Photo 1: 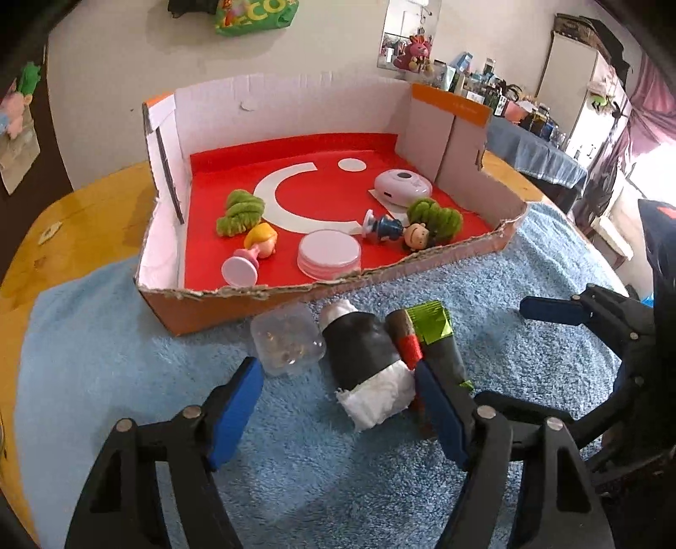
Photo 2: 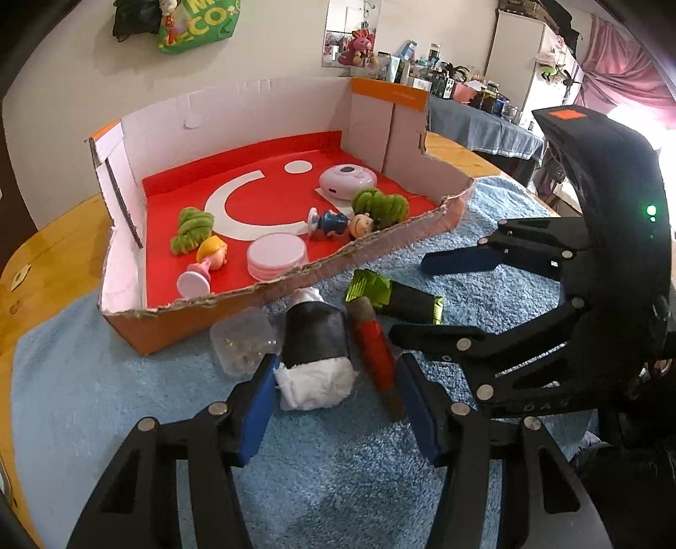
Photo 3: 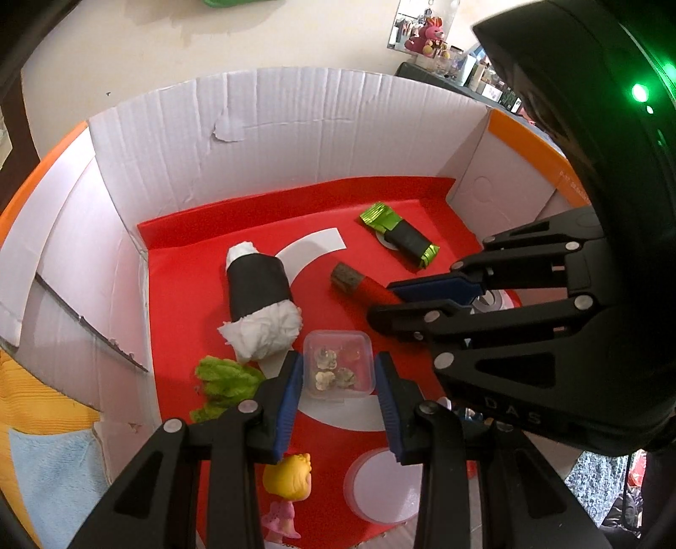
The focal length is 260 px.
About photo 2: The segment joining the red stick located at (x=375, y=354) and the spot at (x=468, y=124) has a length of 1.077 m.
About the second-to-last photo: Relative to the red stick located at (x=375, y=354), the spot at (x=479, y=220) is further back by 0.100 m.
